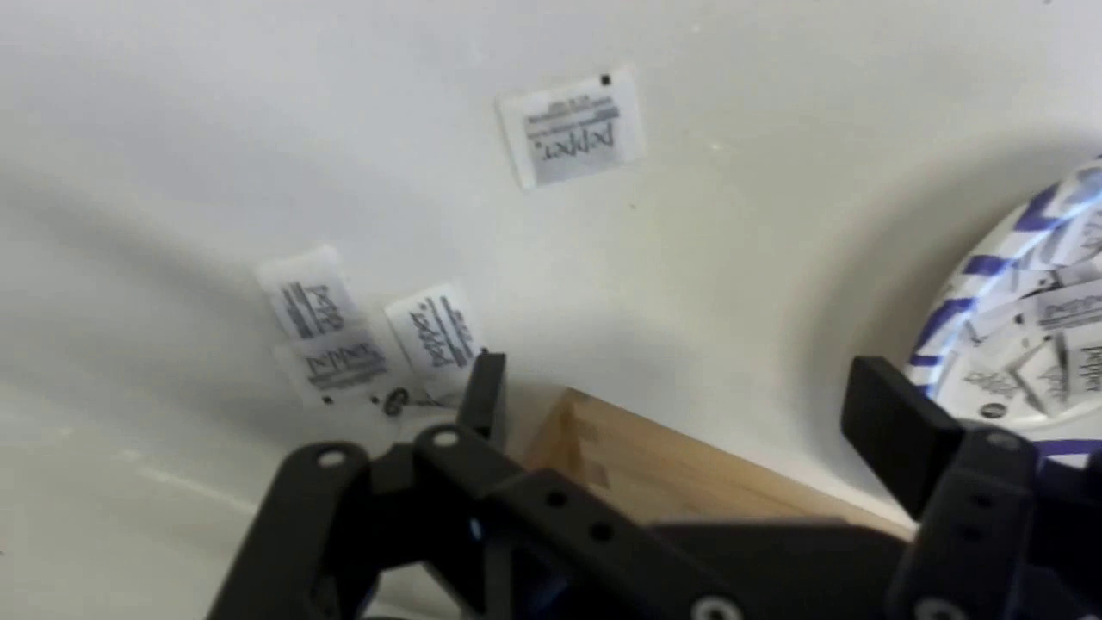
### Which object, the lone packet or the wooden tray, has more distance to the camera? Use a full sentence.
In this photo, of the lone packet and the wooden tray, the more distant one is the wooden tray.

### How wide is the lone packet, so I know how far to open the claw? Use a full sentence.
A gripper closing on the lone packet needs an opening of about 26 millimetres.

### What's the spatial distance between the plate near (968, 288) and the lone packet near (573, 128)? Use a full sentence.
The vector from the plate to the lone packet has a length of 121 millimetres.

### How much does the lone packet measure along its longest side? Use a full sentence.
The overall length of the lone packet works out to 40 millimetres.

### The wooden tray near (681, 461) and the tabletop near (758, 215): distance? Use a full sentence.
The straight-line distance between the wooden tray and the tabletop is 88 millimetres.

### Estimate the camera's range to the tabletop. Use a full sentence.
The distance from the camera to the tabletop is 201 millimetres.

